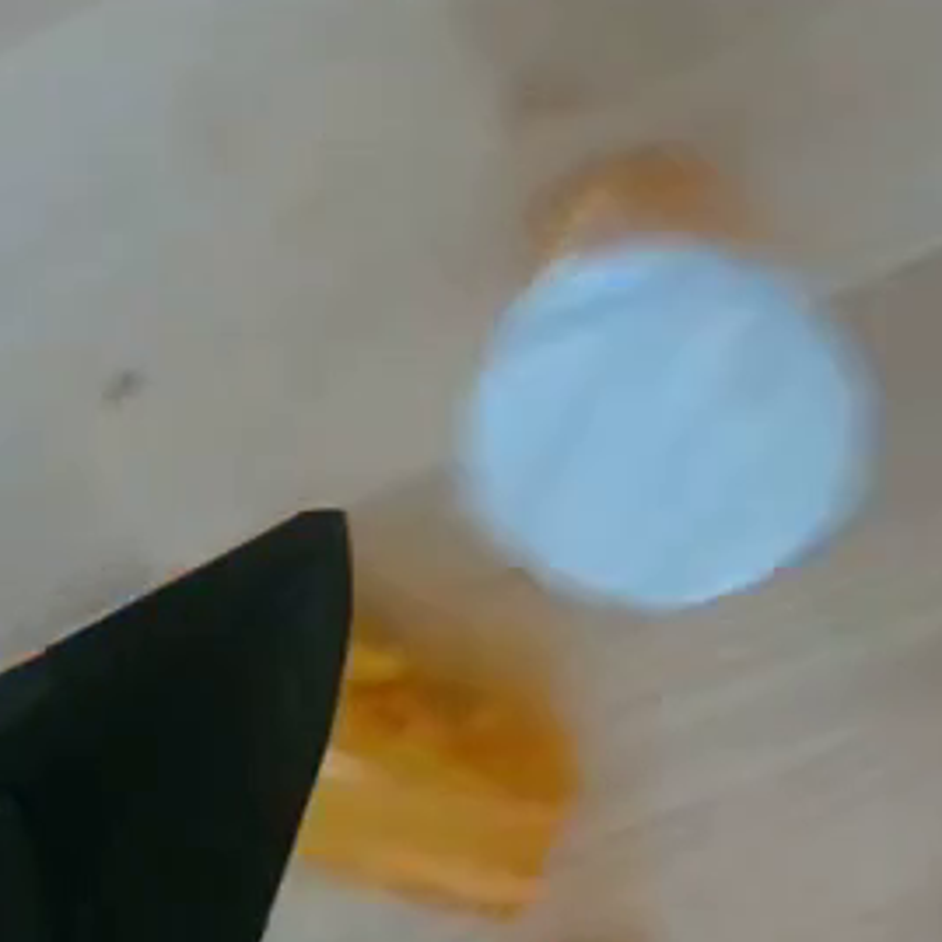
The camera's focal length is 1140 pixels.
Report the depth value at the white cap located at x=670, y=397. ~12.9 centimeters
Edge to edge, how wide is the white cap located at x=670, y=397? ~4.7 centimeters
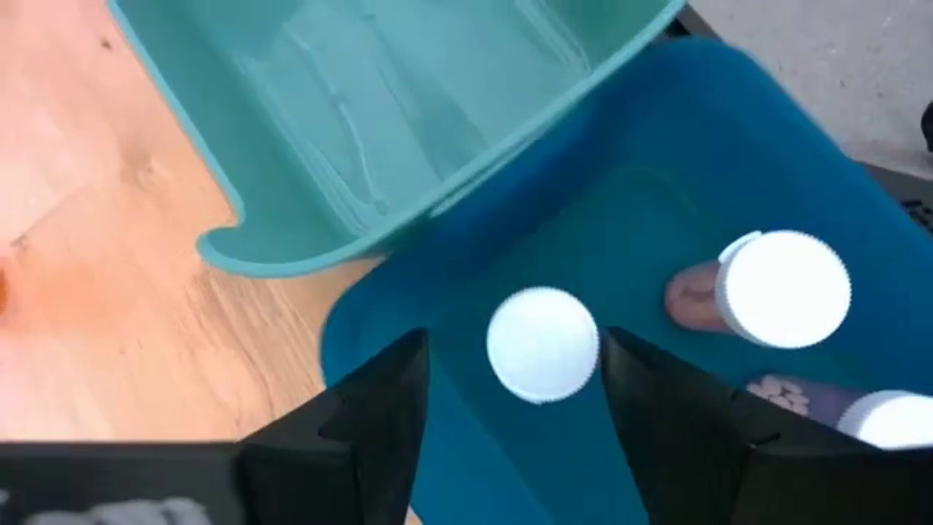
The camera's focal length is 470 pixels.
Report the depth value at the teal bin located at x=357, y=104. ~18.8 centimeters
